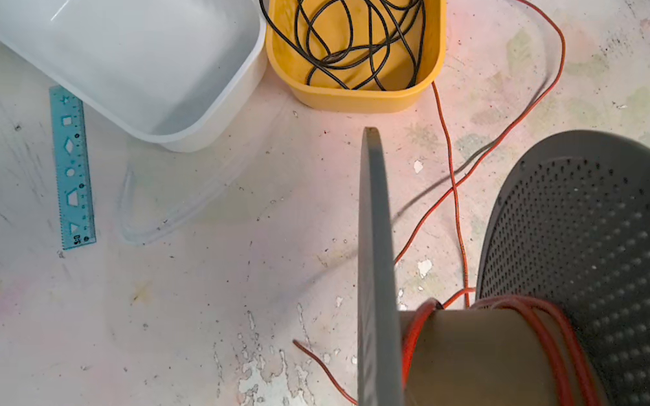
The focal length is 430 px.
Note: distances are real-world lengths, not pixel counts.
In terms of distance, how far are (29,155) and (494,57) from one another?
0.484 metres

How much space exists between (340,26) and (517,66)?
196 mm

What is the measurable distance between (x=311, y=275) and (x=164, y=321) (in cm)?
13.9

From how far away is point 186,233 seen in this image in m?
0.440

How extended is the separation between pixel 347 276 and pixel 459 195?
13.3 cm

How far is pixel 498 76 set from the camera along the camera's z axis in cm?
44.4

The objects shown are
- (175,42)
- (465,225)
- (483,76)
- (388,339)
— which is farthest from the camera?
(175,42)

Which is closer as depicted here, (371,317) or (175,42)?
(371,317)

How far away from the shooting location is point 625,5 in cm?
44.7

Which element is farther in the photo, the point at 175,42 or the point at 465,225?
the point at 175,42

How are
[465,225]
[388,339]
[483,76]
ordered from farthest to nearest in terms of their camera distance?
[483,76] > [465,225] > [388,339]

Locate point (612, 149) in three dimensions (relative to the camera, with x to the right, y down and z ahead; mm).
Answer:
(82, -14, 115)

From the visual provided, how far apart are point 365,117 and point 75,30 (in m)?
0.318

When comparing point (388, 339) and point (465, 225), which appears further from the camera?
point (465, 225)

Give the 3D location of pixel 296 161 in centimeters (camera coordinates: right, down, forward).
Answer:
(-2.5, -3.9, 44.4)

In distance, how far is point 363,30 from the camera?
1.513ft

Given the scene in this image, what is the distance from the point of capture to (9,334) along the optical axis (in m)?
0.438

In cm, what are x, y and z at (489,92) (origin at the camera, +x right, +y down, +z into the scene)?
(17.7, -10.8, 44.1)

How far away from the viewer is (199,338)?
42.0cm

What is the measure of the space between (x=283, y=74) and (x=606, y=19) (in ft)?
1.198

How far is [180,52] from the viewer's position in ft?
1.567

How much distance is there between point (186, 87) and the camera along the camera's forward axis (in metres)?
0.469

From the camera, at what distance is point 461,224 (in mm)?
417
